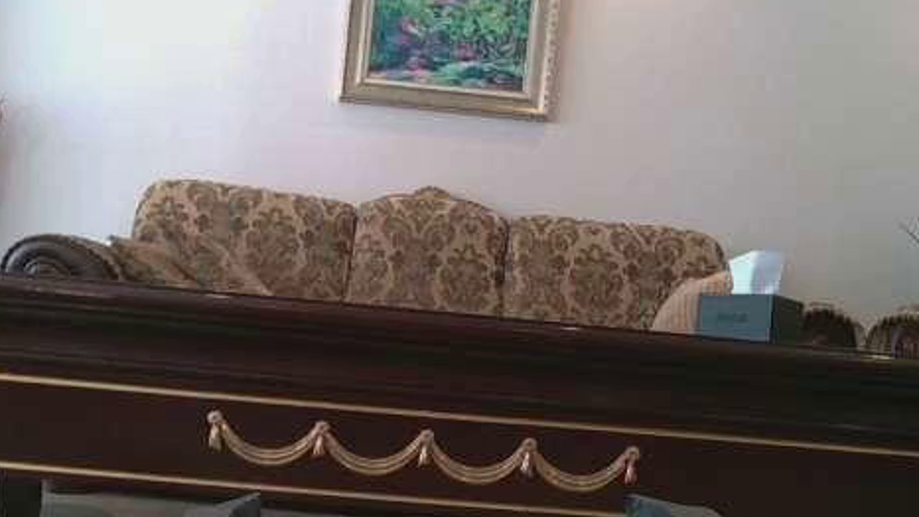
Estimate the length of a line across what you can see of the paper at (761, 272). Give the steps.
Real size ≈ 7.2 cm
Opposite edges: (732, 272), (781, 272)
Size in the image = 781 − 732 = 49 px
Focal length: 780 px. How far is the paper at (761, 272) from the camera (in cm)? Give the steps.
Distance = focal length × real size / size in the image = 780 × 7.2 / 49 = 114.6 cm
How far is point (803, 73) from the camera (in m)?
2.945
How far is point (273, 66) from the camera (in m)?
2.906
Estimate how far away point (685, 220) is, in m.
2.930
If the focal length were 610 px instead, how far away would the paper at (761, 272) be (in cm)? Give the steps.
Distance = focal length × real size / size in the image = 610 × 7.2 / 49 = 89.6 cm
